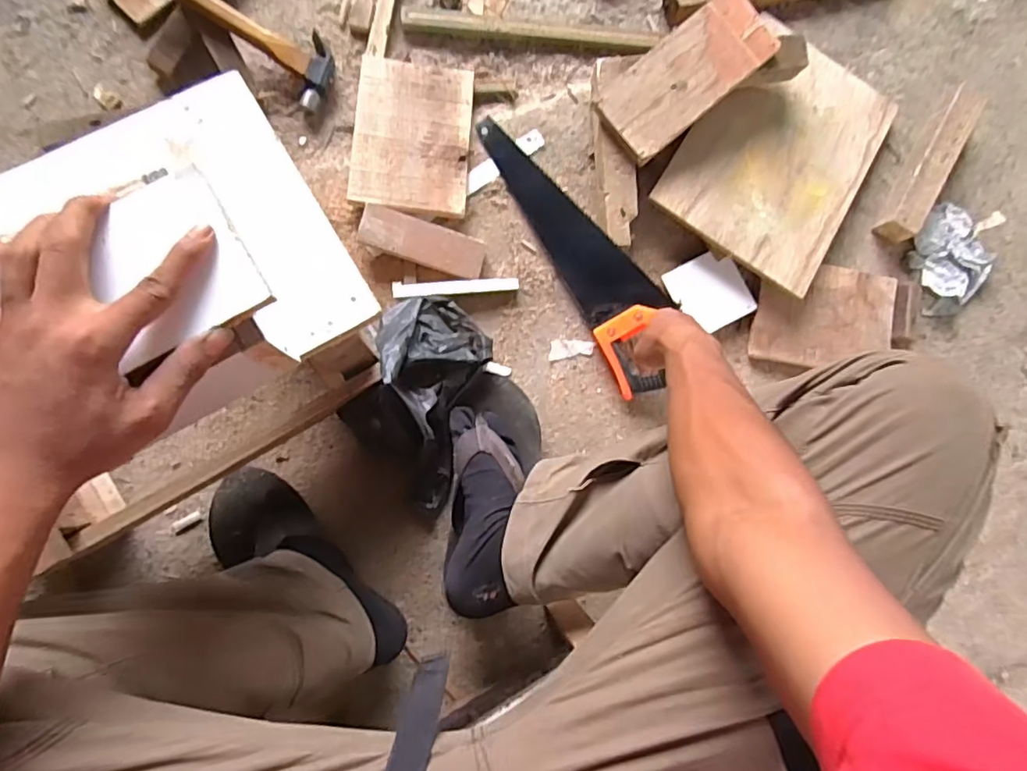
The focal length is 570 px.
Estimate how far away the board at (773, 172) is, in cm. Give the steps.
Opposite edges: (836, 62), (722, 252)
Physical span ≈ 29.7 cm
Span in the image = √((836 − 722)² + (252 − 62)²) = 222 px
Distance from the camera = focal length × physical span / span in the image = 570 × 29.7 / 222 = 76.3 cm
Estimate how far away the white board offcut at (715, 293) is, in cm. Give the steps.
Opposite edges: (689, 260), (725, 327)
Physical span ≈ 10.0 cm
Span in the image = √((725 − 689)² + (327 − 260)²) = 76 px
Distance from the camera = focal length × physical span / span in the image = 570 × 10.0 / 76 = 75.0 cm
